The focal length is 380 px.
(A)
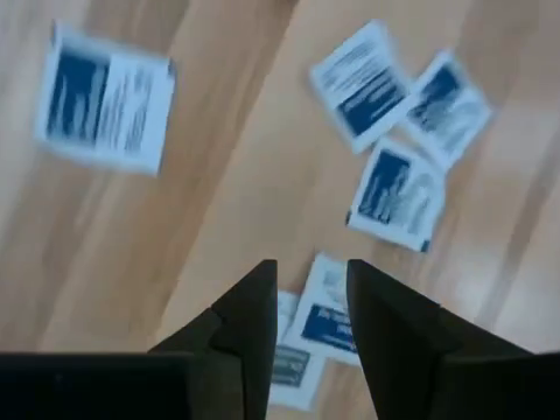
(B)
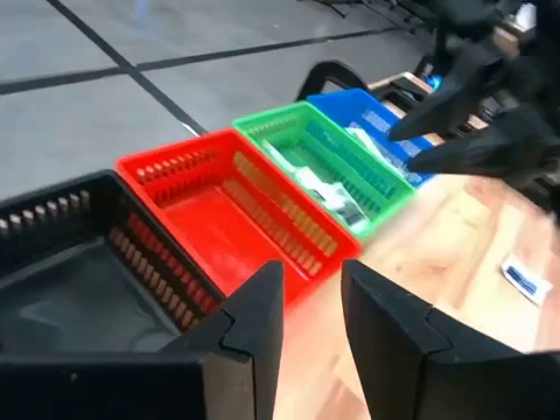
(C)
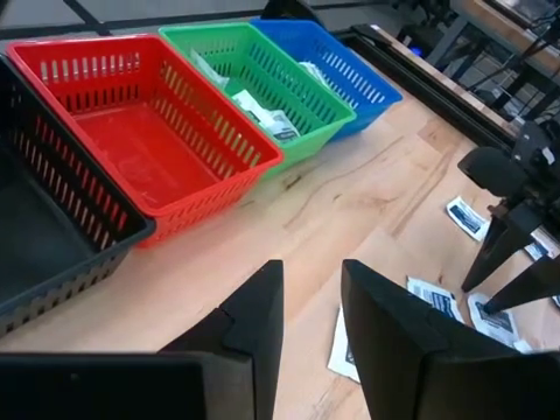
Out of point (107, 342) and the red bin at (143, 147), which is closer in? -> Point (107, 342)
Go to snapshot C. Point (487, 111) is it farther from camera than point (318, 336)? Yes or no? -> Yes
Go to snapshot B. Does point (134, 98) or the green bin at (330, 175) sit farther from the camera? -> Point (134, 98)
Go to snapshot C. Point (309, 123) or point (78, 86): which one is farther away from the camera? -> Point (309, 123)
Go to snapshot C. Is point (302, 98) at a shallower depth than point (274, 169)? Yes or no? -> No
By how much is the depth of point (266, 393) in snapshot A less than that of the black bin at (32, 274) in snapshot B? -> 15.4 centimetres
